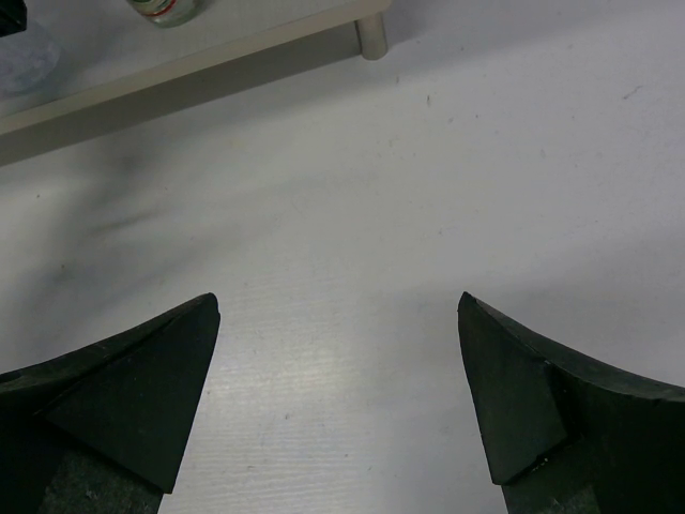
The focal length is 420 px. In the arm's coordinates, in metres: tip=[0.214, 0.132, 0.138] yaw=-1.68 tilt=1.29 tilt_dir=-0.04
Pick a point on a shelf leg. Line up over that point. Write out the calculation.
Shelf leg: at (369, 27)
Going straight down, the gripper lands at: (393, 364)
Offset right in the picture: about -0.005 m
Offset up in the picture: about 0.269 m
Picture right, in the arm's axes = (cos(yaw), sin(yaw)) = (cos(-1.68), sin(-1.68)) = (-0.109, -0.994)
Picture up, in the arm's axes = (-sin(yaw), cos(yaw)) = (0.994, -0.109)
Move = offset right * picture right + offset up * picture up = -0.005 * (-0.109, -0.994) + 0.269 * (0.994, -0.109) = (0.268, -0.024) m
New position = tip + move = (0.214, 0.132) + (0.268, -0.024) = (0.482, 0.108) m
Length of the move = sqrt(0.268^2 + (-0.024)^2) = 0.269 m
Already lined up (within 0.02 m)? 0.269 >= 0.02, so no
